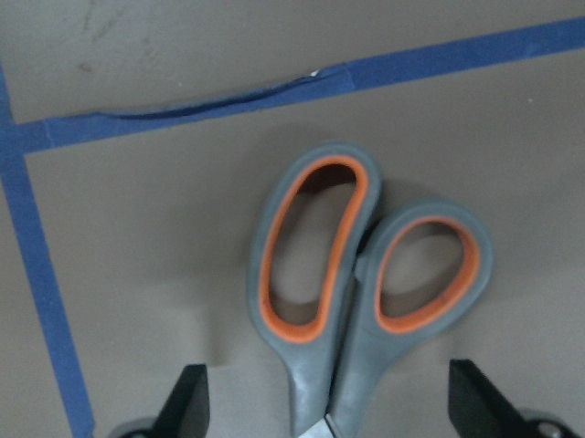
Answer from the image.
Q1. Give me the depth of the spot at pixel [281, 292].
(1) 15.2 cm
(2) 7.8 cm
A1. 1

Q2. So is the spot at pixel [214, 42] further from the camera than 6 cm, would you say?
(1) Yes
(2) No
A2. 1

Q3. Does the spot at pixel [80, 325] lie beyond 9.4 cm of the camera?
(1) Yes
(2) No
A3. 1

Q4. Depth estimate for the spot at pixel [171, 246], please.
(1) 15.0 cm
(2) 23.2 cm
A4. 1

Q5. Tell me the distance from the viewpoint to the spot at pixel [260, 27].
(1) 49.7 cm
(2) 7.4 cm
(3) 14.0 cm
(4) 26.4 cm
A5. 3

Q6. I want to know how far the spot at pixel [260, 27] is from the spot at pixel [307, 231].
(1) 13.9 cm
(2) 7.0 cm
A6. 2

Q7. camera to the spot at pixel [307, 231] distance pls
(1) 28.0 cm
(2) 14.9 cm
A7. 2

Q8. Range to the spot at pixel [306, 59]?
(1) 14.1 cm
(2) 6.6 cm
(3) 1.5 cm
(4) 3.1 cm
A8. 1

